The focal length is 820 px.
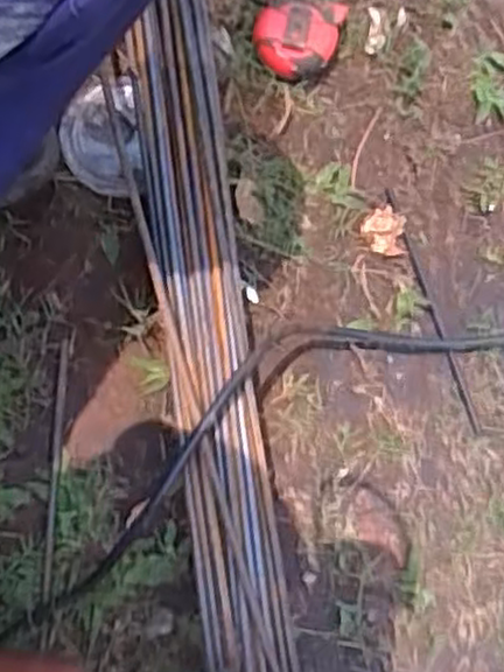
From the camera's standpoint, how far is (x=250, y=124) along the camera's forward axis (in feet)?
2.004

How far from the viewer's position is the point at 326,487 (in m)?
0.536

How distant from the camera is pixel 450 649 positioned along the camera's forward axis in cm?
50.2

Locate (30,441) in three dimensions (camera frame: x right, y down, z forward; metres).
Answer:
(-0.144, 0.068, 0.540)

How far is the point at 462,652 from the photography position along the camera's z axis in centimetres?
50.8

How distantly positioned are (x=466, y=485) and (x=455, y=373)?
7.4cm

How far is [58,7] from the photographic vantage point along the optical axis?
27.4 cm

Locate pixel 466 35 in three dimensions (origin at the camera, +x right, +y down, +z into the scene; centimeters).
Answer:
(16.7, -23.5, 63.0)

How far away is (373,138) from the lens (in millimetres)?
611

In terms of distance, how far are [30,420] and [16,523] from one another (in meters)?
0.065

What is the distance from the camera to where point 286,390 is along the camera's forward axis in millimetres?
555

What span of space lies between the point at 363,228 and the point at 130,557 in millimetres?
272

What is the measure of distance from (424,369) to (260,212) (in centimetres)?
15.8

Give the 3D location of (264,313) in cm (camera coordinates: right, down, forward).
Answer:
(0.8, -1.7, 56.9)

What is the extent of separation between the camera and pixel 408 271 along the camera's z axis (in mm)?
576

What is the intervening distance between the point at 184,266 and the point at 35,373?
12.8 centimetres

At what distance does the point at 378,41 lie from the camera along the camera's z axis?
0.624 metres

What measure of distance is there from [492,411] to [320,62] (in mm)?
280
